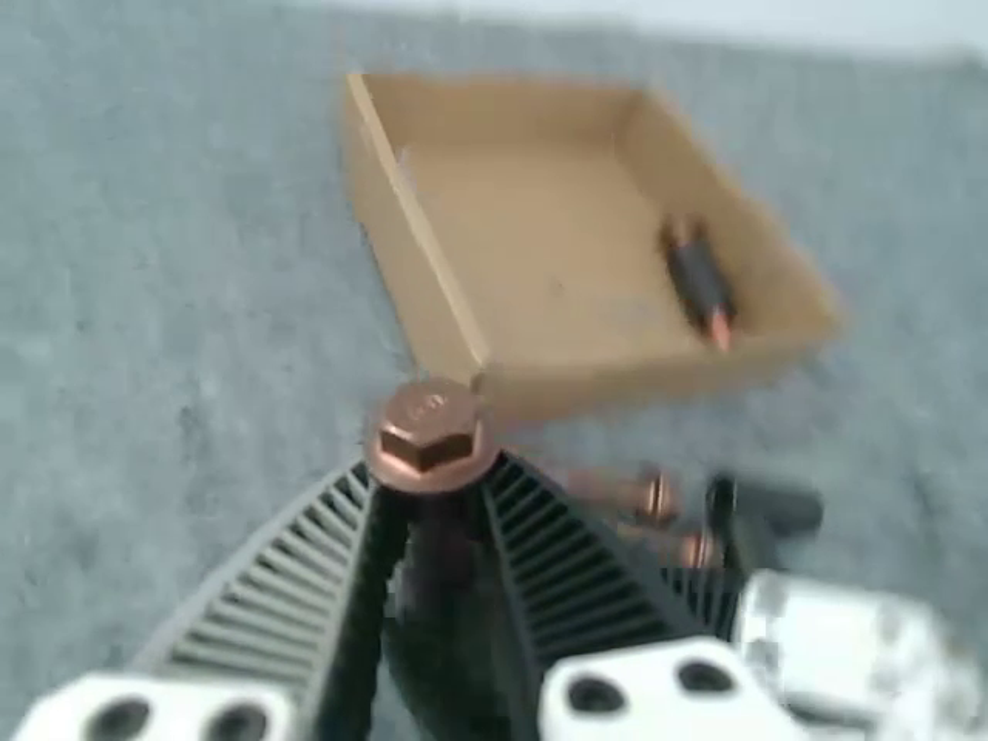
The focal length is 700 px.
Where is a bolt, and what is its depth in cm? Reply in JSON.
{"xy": [428, 434], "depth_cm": 11.0}
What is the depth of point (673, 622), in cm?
8.4
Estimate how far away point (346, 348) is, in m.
0.23
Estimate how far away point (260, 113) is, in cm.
29.0
